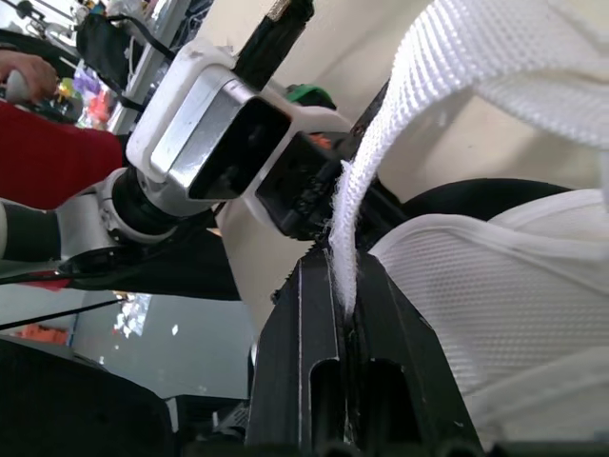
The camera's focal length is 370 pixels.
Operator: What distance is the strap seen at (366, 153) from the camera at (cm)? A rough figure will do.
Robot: 7 centimetres
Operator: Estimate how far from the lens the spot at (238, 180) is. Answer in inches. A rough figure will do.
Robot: 6 inches
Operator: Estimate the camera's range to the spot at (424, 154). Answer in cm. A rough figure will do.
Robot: 19 centimetres
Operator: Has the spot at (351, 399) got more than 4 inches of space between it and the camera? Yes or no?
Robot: no
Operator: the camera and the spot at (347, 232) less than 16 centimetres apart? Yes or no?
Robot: yes
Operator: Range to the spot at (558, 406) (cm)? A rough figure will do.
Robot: 10 centimetres
